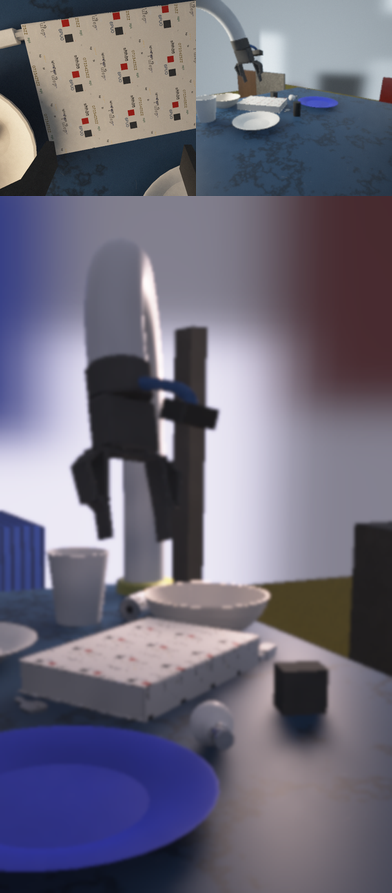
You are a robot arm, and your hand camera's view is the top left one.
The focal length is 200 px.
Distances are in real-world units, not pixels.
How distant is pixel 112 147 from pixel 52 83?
0.122 metres

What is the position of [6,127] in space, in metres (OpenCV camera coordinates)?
(-0.116, 0.038, 0.271)

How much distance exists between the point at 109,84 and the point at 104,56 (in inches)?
1.22

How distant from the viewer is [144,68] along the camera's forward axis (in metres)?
0.225

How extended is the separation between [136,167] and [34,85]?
7.11 inches

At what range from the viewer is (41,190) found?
0.114 m

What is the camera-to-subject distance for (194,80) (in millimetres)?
226

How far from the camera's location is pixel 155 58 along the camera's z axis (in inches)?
8.78

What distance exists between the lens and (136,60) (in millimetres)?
224

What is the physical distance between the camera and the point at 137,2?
0.244 meters

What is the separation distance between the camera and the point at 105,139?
24.2 centimetres

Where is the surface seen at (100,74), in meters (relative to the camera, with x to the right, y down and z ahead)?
(0.003, -0.027, 0.228)

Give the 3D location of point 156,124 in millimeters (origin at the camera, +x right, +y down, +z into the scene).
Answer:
(72, 32, 237)

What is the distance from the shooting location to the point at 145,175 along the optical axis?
0.285 meters

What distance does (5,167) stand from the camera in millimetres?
277
